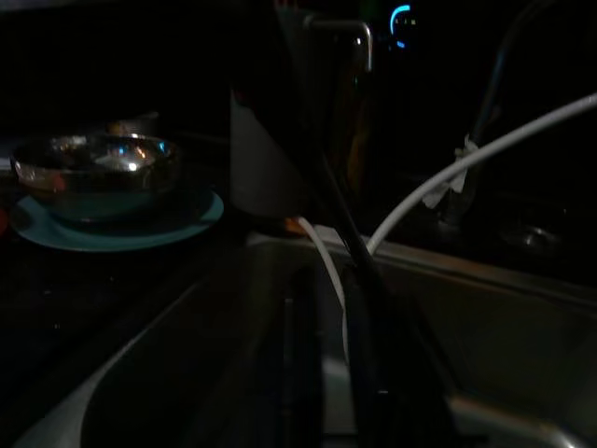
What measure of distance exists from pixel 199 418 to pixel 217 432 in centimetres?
2.8

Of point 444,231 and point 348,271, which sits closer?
point 348,271

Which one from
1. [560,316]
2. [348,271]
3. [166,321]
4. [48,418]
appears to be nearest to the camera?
[348,271]

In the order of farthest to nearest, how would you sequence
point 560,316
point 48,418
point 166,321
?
point 560,316 → point 166,321 → point 48,418

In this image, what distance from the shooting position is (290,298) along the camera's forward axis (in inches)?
3.58

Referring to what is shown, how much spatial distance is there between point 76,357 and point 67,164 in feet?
0.785

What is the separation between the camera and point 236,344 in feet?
1.583

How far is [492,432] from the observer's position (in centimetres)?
44.8

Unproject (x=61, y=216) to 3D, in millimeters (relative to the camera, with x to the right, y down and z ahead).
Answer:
(-241, -3, 380)

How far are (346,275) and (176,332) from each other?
0.305 m

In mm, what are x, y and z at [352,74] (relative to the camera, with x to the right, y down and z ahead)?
(62, -169, 438)

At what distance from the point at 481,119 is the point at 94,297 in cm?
43.7

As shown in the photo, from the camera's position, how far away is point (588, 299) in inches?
16.29

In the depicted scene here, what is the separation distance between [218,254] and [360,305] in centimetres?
35.6

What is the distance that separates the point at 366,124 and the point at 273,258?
0.202m

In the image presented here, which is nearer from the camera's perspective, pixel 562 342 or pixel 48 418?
pixel 48 418

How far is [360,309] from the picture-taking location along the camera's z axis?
8.7 centimetres

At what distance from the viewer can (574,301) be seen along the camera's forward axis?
414mm

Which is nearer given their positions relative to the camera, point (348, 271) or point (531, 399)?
point (348, 271)

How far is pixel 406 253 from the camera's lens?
460mm

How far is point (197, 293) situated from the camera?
382 mm

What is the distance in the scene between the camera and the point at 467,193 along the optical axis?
0.434 m

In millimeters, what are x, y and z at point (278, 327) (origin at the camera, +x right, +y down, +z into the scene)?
(-4, 24, 82)
